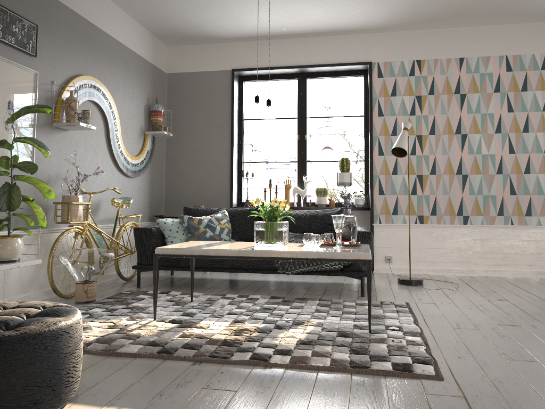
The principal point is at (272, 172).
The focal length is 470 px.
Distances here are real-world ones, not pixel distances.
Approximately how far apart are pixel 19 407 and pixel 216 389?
762 millimetres

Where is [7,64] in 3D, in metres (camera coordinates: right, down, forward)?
(-2.01, -0.82, 3.57)

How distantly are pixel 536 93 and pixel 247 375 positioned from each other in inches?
198

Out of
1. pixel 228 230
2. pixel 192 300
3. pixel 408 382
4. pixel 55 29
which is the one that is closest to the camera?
pixel 408 382

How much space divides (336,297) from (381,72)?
3073 mm

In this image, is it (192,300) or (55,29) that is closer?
(192,300)

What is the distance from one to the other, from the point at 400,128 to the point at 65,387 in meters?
4.87

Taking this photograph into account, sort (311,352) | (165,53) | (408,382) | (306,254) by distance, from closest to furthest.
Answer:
(408,382), (311,352), (306,254), (165,53)

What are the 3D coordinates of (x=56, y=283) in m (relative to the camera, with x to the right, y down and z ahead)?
(-1.90, 0.98, 4.15)

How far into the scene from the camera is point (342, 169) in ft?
19.4

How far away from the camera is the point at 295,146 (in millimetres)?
37524

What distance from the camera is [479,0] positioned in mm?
5025

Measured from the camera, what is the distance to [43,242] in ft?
13.1

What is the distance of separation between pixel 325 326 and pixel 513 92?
4086mm

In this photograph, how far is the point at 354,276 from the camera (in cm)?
418

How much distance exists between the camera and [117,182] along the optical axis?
204 inches

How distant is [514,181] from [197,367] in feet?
15.2

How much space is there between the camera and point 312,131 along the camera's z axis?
37.3 metres

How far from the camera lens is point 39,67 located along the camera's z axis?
3.95 m

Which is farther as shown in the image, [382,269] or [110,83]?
[382,269]

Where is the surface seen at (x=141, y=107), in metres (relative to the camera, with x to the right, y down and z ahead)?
(-1.60, -0.80, 5.77)

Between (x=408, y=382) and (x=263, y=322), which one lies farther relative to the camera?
(x=263, y=322)

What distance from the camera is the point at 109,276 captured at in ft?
16.4
